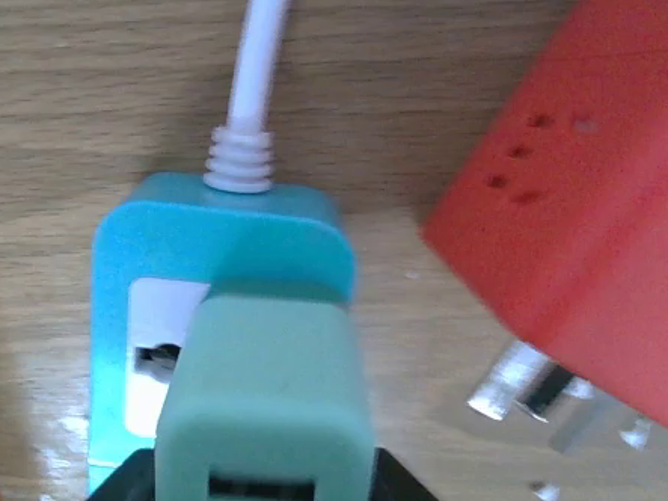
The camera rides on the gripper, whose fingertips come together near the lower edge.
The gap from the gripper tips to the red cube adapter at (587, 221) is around 6.1 cm.
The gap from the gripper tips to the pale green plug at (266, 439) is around 3.2 cm.
